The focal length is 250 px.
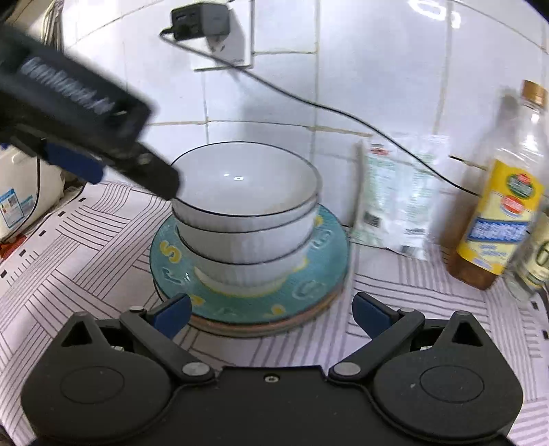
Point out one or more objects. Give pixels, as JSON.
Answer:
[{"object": "white appliance", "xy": [21, 192]}]

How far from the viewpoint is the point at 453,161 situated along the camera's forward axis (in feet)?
0.819

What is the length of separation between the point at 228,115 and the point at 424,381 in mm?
351

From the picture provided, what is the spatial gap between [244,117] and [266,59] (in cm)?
8.5

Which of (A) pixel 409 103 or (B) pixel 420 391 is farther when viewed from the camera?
(A) pixel 409 103

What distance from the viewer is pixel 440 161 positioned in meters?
0.235

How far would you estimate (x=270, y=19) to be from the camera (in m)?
0.219

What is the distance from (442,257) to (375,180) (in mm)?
146

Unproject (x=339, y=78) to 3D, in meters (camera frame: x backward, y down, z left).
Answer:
(-0.245, -0.174, -0.077)

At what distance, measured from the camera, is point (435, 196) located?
24.8 cm

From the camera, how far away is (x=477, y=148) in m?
0.223

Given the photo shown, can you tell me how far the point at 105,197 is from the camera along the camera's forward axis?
0.425 metres

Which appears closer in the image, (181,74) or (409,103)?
(409,103)

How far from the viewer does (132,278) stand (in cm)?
28.5

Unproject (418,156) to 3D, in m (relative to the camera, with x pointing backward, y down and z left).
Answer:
(-0.241, -0.085, -0.161)

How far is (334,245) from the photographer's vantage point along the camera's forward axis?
264 millimetres

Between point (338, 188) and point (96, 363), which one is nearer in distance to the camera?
point (96, 363)

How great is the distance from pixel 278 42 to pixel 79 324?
0.311 meters
